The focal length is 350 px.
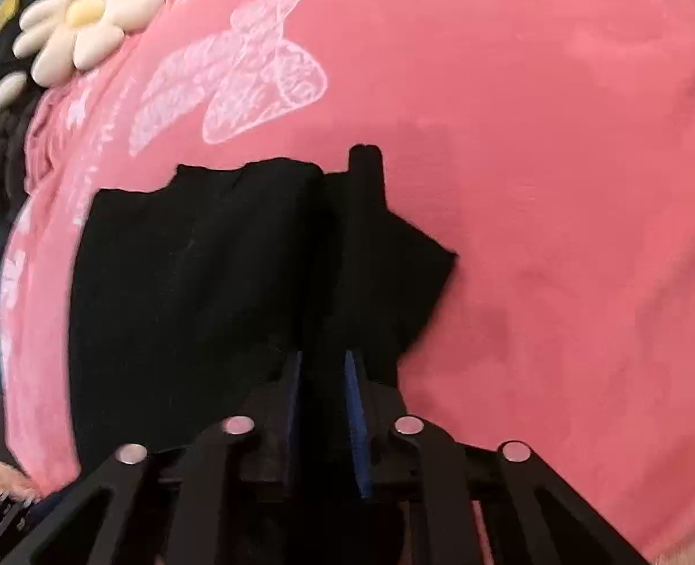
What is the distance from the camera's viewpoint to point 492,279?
0.164 m

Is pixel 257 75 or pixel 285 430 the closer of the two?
pixel 285 430

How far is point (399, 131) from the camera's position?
20.2cm

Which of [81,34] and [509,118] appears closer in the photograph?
[509,118]

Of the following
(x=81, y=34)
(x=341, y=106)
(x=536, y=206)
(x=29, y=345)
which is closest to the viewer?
(x=536, y=206)

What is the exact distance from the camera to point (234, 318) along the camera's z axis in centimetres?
14.1

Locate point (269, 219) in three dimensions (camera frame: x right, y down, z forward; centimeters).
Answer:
(-3.3, -2.7, 14.8)

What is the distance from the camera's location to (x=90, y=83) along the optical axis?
1.915 ft

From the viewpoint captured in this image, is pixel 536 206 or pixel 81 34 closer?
pixel 536 206

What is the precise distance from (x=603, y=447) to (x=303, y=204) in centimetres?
18.2

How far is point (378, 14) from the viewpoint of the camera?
0.256m

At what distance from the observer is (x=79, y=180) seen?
0.345 m

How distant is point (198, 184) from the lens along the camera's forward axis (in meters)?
0.201

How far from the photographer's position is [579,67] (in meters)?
0.189

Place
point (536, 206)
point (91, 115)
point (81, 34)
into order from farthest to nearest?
point (81, 34)
point (91, 115)
point (536, 206)

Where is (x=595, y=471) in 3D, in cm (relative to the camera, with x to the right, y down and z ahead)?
(11.9, 9.1, 11.9)

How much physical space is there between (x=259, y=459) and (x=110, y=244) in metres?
0.187

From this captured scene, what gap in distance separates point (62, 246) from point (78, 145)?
23.9 cm

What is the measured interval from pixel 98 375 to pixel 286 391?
0.447 ft

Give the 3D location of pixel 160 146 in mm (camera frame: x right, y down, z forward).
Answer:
(-168, -121, 269)

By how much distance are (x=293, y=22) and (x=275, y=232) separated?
27.5 centimetres

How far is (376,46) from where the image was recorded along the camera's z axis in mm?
236

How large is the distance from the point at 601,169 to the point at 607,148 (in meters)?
0.020
